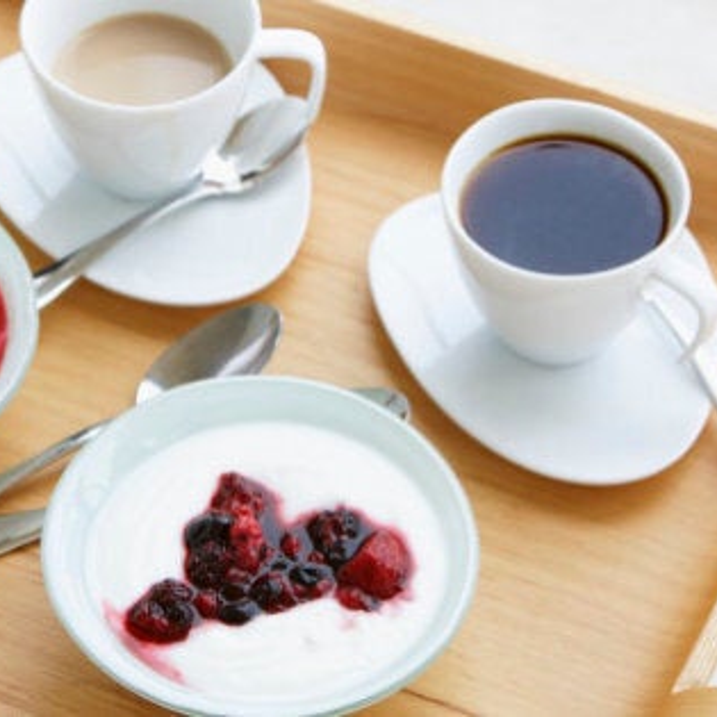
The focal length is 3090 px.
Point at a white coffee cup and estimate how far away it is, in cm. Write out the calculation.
Position in the image: (574, 297)
Edges: (497, 110), (688, 349)
Size in the image = √((688 − 497)² + (349 − 110)²) = 306 px
Physical size ≈ 9.1 cm
Depth = focal length × physical size ÷ size in the image = 3090 × 9.1 ÷ 306 = 91.9 cm
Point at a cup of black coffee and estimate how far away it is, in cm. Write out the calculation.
Position in the image: (570, 226)
Edges: (476, 121), (693, 349)
Size in the image = √((693 − 476)² + (349 − 121)²) = 315 px
Physical size ≈ 9.5 cm
Depth = focal length × physical size ÷ size in the image = 3090 × 9.5 ÷ 315 = 93.2 cm
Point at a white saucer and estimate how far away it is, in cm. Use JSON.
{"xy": [87, 210], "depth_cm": 98.4}
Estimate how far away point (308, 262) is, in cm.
97.9
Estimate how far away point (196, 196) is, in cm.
98.2
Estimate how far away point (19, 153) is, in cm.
99.9
